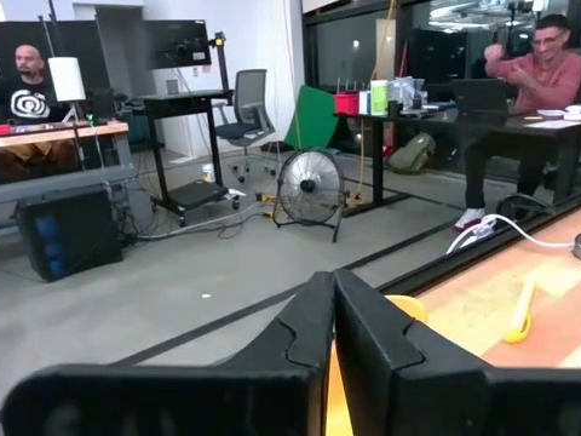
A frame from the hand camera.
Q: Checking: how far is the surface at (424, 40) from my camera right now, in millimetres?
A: 3702 millimetres
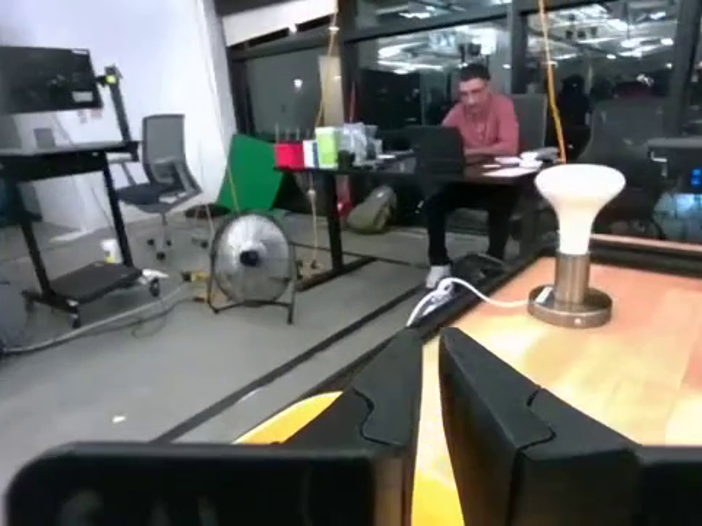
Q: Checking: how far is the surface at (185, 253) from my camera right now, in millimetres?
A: 3934 millimetres
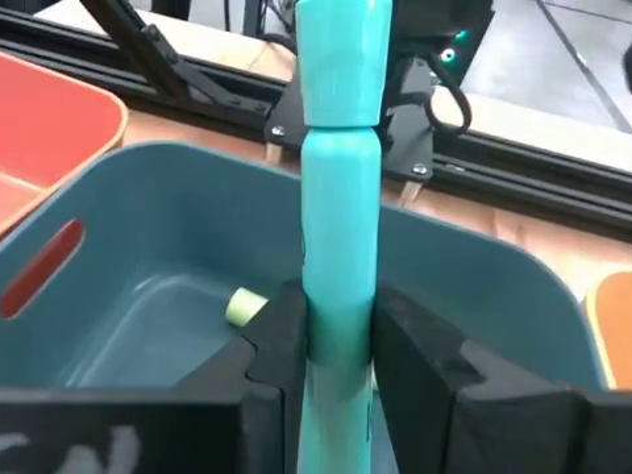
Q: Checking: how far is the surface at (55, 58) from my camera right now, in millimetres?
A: 336 millimetres
